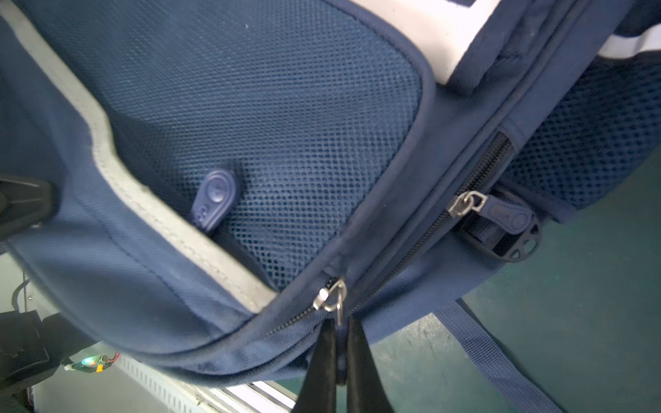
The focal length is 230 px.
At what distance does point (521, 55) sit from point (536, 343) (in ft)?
0.632

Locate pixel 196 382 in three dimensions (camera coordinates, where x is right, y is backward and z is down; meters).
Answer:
(-0.064, -0.104, 0.077)

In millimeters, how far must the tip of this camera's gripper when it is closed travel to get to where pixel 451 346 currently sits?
154

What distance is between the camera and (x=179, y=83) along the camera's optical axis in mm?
98

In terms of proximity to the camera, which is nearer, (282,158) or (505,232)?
(282,158)

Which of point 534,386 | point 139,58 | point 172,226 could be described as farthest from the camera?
point 534,386

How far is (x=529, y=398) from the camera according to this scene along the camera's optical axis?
0.178 metres

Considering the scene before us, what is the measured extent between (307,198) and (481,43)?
7.8cm

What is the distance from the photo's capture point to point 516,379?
180 millimetres

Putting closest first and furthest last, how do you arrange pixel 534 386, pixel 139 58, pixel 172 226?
1. pixel 172 226
2. pixel 139 58
3. pixel 534 386

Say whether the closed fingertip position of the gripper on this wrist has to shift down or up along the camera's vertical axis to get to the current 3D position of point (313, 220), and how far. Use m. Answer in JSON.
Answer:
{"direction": "up", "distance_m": 0.044}

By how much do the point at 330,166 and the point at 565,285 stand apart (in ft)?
0.641

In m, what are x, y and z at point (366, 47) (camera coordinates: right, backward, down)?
(0.010, -0.083, -0.052)

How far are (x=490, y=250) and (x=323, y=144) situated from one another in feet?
0.336

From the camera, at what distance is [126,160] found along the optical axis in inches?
3.53

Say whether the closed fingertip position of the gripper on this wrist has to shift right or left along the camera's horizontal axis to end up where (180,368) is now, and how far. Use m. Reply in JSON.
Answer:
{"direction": "left", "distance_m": 0.065}

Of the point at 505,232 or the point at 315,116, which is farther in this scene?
the point at 505,232

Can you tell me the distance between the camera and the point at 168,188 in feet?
0.283

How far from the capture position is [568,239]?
0.160 meters

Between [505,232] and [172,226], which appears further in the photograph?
[505,232]

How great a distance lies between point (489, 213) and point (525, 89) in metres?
0.048

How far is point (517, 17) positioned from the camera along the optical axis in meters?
0.078

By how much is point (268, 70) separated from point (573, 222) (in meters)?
0.209

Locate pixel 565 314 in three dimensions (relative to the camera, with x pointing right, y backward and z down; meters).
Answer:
(0.162, -0.165, 0.076)

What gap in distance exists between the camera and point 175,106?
9.5 cm

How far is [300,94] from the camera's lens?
87mm

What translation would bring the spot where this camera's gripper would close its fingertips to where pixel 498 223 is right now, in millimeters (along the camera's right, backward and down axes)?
(76, -14, -41)
